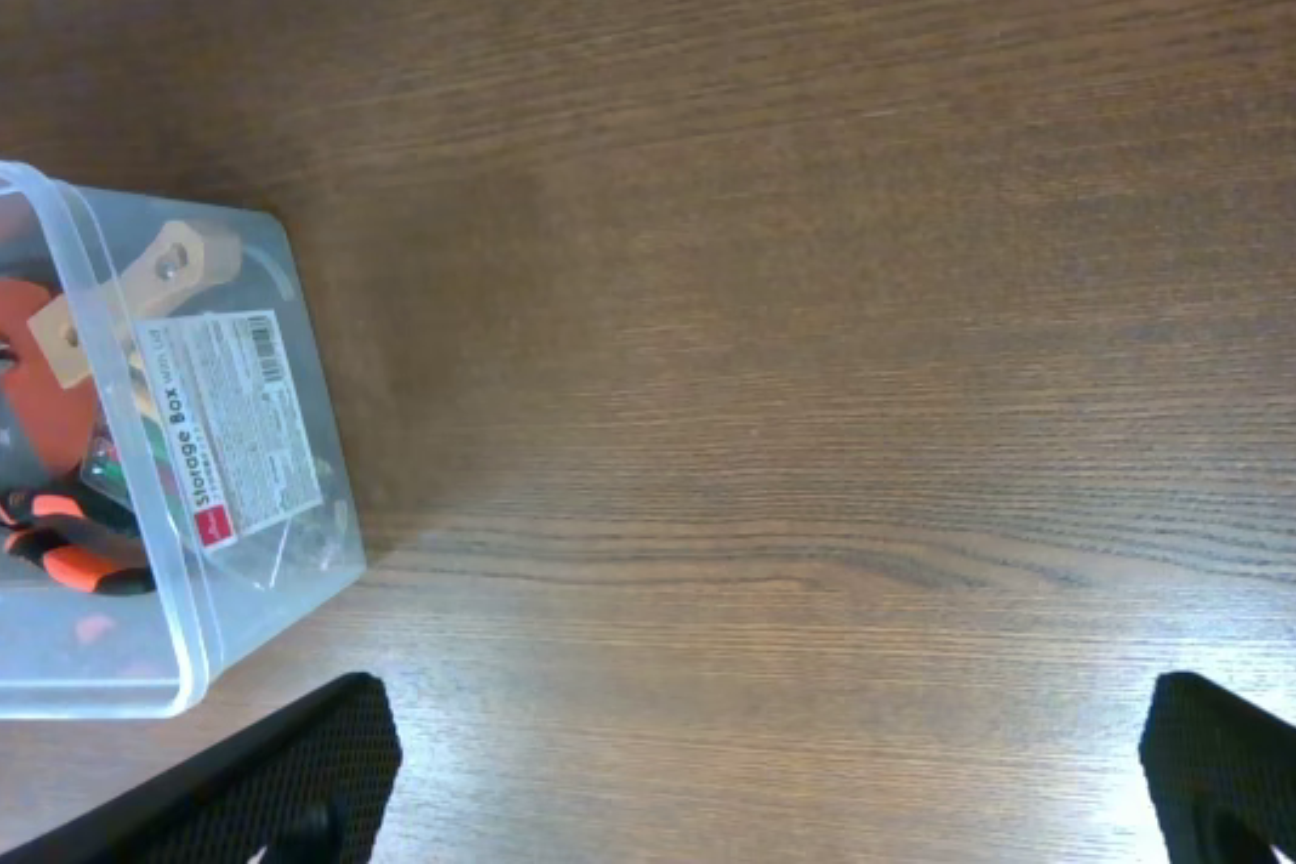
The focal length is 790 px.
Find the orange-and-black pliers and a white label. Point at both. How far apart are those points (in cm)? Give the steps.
Orange-and-black pliers: pixel (83, 569), depth ≈ 37.4 cm
White label: pixel (219, 377), depth ≈ 27.9 cm
Difference in the image plane ≈ 15.7 cm
Depth difference = 37.4 - 27.9 = 9.5 cm
Total distance = √(difference in the image plane² + depth difference²) = √(15.7² + 9.5²) = 18.4 cm
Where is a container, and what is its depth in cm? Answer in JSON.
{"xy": [209, 442], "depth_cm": 27.2}
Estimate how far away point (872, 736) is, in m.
0.32
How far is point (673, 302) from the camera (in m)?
0.30
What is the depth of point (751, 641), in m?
0.32
